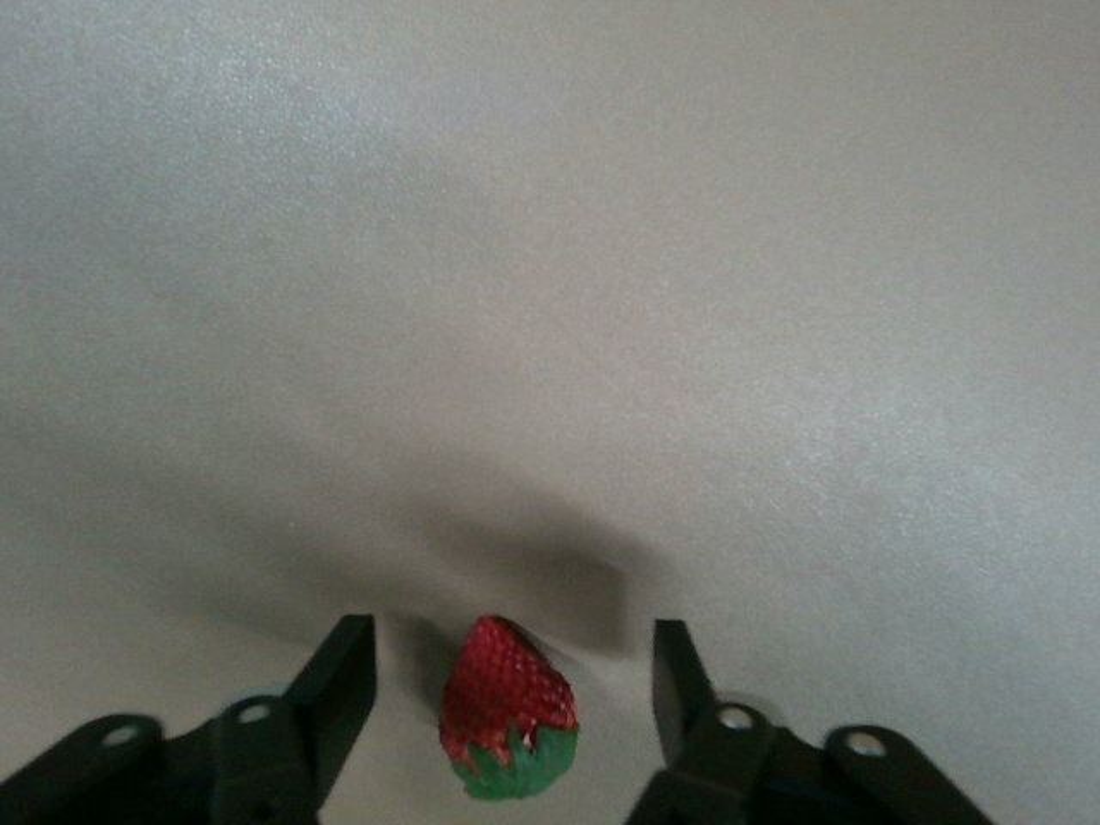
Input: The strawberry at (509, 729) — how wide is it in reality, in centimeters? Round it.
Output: Something like 3 cm.
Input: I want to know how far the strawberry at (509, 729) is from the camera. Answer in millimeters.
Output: I'd say 139 mm.
